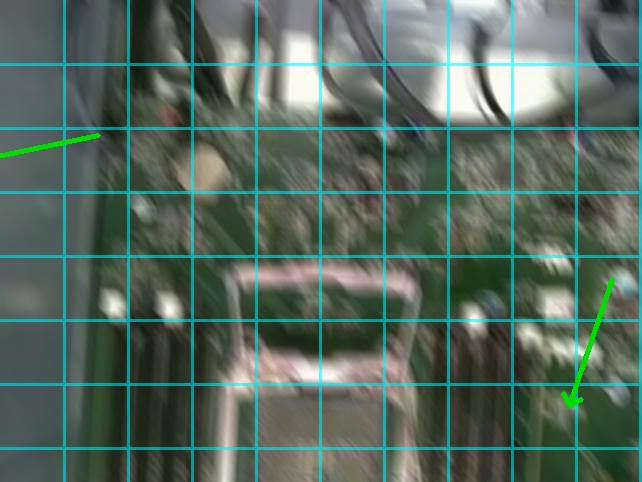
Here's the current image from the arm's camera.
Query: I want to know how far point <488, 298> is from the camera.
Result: Close to 11.0 inches.
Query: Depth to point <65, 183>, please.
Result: Maybe 10.2 inches.
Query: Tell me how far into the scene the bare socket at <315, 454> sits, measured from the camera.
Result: Approximately 10.8 inches.
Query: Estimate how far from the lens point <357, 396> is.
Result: About 10.9 inches from the camera.
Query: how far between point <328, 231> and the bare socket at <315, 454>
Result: Roughly 3.5 inches in a straight line.
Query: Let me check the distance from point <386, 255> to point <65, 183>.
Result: Estimated: 4.8 inches.
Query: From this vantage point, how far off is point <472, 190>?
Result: Estimated at 11.3 inches.
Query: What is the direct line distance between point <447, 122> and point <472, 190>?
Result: It's about 1.2 inches.
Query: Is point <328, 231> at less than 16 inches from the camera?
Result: yep
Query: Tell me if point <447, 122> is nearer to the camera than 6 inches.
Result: nope
